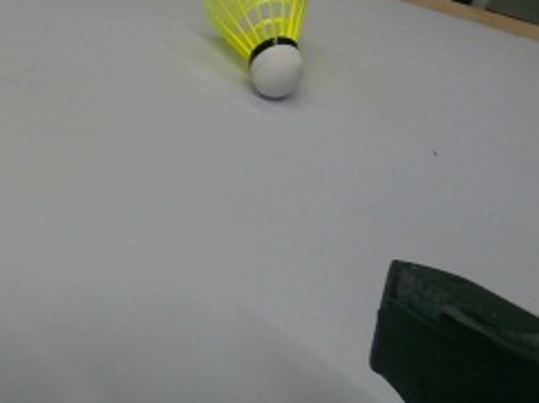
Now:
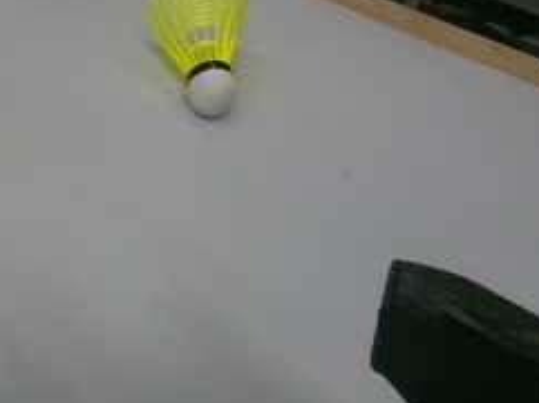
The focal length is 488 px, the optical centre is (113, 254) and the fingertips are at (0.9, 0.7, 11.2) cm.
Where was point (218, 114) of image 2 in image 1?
[282, 95]
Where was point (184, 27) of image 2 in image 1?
[247, 6]
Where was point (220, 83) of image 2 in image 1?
[286, 61]
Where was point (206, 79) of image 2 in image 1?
[271, 57]
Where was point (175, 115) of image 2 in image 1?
[235, 97]
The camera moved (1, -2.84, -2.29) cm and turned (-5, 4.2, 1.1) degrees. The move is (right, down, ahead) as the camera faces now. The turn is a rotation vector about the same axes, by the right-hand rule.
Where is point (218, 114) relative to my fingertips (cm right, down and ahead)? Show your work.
Same point in image 1: (282, 95)
Lens distortion: small
With the camera's turn undone = (282, 95) rotated by (5, -4.2, -1.1) degrees = (244, 48)
Parallax in y = 48 − 114 = -66 px
Pixels from centre = 48 − 254 = -206 px
Depth = (focal length × move down − pixels from centre × move ahead) / parallax = (488 × (-2.84) − (-206) × (-2.29)) / (-66) = (-1385.92 − 471.74) / (-66) = -1857.66 / (-66) = 28.1 cm
Right of the camera = (x − centre x) × depth / focal length = (218 − 113) × 28.1 / 488 = 6.0 cm
Down from the camera = (y − centre y) × depth / focal length = (114 − 254) × 28.1 / 488 = -8.1 cm
Offset = (right, down, depth) − fingertips = (6.0, -8.1, 28.1) − (0.9, 0.7, 11.2) = (5.1, -8.8, 16.9) cm
Would the fingertips close on that exact spot? no
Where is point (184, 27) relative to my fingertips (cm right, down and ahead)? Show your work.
Same point in image 1: (247, 6)
Lens distortion: small
With the camera's turn undone = (247, 6) rotated by (5, -4.2, -1.1) degrees = (210, -48)
Parallax in y = -48 − 27 = -75 px
Pixels from centre = -48 − 254 = -302 px
Depth = (focal length × move down − pixels from centre × move ahead) / parallax = (488 × (-2.84) − (-302) × (-2.29)) / (-75) = (-1385.92 − 691.58) / (-75) = -2077.5 / (-75) = 27.7 cm
Right of the camera = (x − centre x) × depth / focal length = (184 − 113) × 27.7 / 488 = 4.0 cm
Down from the camera = (y − centre y) × depth / focal length = (27 − 254) × 27.7 / 488 = -12.9 cm
Offset = (right, down, depth) − fingertips = (4.0, -12.9, 27.7) − (0.9, 0.7, 11.2) = (3.1, -13.6, 16.5) cm
Would the fingertips close on that exact spot? no
